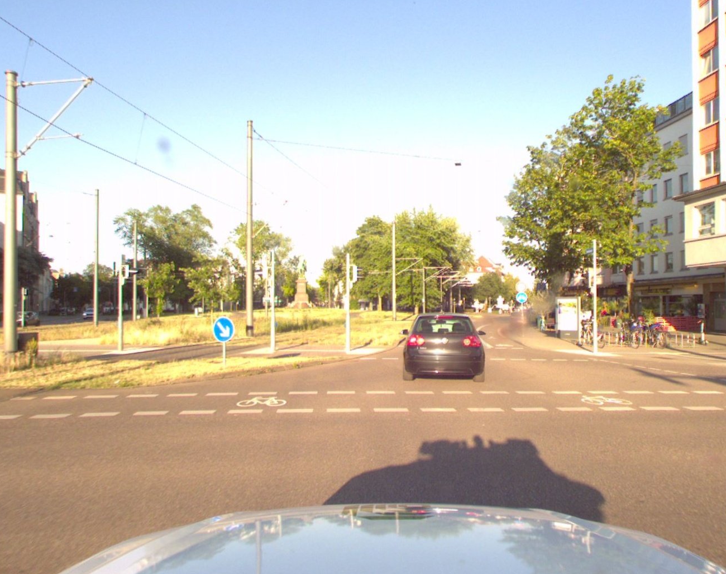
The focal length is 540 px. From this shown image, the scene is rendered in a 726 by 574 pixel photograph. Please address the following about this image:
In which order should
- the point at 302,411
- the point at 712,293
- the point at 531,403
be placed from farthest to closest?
the point at 712,293 > the point at 531,403 > the point at 302,411

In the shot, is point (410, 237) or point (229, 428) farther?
point (410, 237)

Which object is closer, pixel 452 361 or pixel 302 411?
pixel 302 411

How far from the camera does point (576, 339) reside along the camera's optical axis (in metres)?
27.9

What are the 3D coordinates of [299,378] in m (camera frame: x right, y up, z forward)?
(-1.35, -1.93, 11.51)

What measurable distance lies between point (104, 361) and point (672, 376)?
14897 mm

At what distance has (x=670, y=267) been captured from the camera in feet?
142

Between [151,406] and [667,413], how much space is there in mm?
7686

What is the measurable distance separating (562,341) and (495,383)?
55.4 ft

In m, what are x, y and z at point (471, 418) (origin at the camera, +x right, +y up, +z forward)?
(1.48, -1.76, 7.26)

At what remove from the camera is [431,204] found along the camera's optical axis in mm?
78763

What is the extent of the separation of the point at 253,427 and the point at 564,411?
14.5ft

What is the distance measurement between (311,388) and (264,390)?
0.86 metres

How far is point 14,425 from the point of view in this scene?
7.20m

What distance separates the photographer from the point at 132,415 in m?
7.57

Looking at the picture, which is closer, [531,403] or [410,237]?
[531,403]

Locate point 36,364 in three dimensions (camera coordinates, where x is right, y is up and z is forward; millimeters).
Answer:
(-8169, -1924, 13798)

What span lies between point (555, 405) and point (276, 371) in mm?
7103

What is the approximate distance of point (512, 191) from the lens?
4071 centimetres

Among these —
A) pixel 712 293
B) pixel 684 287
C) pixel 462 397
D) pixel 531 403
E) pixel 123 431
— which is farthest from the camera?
pixel 684 287

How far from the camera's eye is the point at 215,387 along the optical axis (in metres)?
10.5

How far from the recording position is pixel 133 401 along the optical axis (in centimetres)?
899

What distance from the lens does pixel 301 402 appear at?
8639mm
